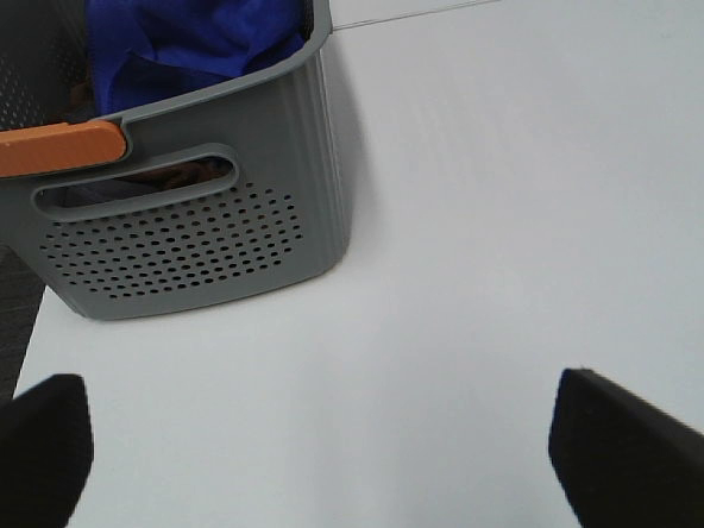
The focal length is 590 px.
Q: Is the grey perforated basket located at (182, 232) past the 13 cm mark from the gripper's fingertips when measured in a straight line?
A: Yes.
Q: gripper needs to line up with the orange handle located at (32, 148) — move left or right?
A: Left.
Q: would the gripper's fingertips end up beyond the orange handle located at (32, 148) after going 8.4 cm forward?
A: No.
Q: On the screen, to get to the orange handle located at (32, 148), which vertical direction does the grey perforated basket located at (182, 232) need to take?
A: Up.
